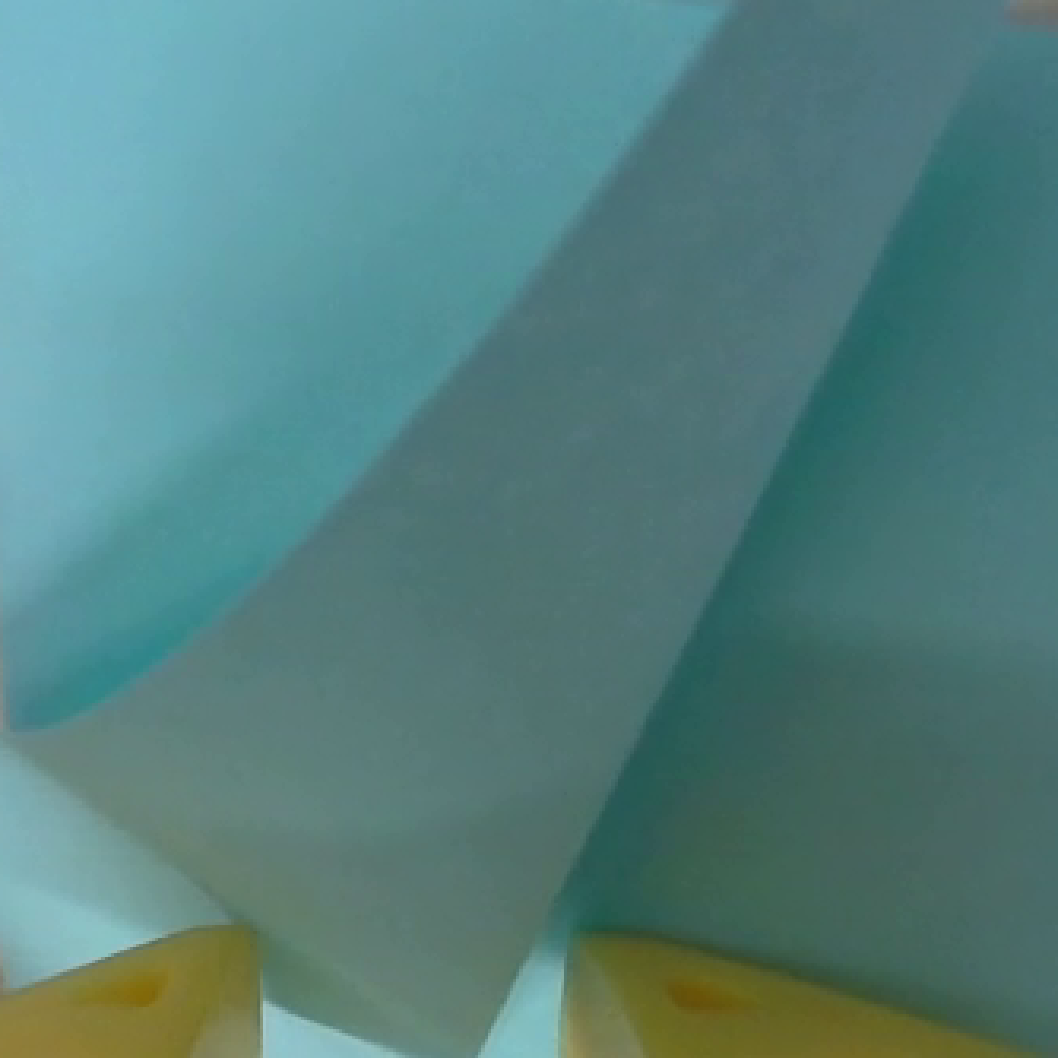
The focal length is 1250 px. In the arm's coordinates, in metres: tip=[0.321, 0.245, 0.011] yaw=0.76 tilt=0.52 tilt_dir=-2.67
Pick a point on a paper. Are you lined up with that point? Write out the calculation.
Paper: at (419, 302)
Spot straight below the gripper: (430, 977)
Gap right in the picture ~ -0.001 m
Gap up in the picture ~ 0.051 m
Picture right, in the arm's axes = (cos(yaw), sin(yaw)) = (cos(0.76), sin(0.76)) = (0.725, 0.689)
Picture up, in the arm's axes = (-sin(yaw), cos(yaw)) = (-0.689, 0.725)
Move = gap right * picture right + gap up * picture up = -0.001 * (0.725, 0.689) + 0.051 * (-0.689, 0.725) = (-0.036, 0.036) m
Goal = tip + move = (0.321, 0.245) + (-0.036, 0.036) = (0.285, 0.281) m
Distance to move = sqrt((-0.036)**2 + 0.036**2) = 0.051 m
Lined up (within 0.02 m)? 0.051 >= 0.02, so no
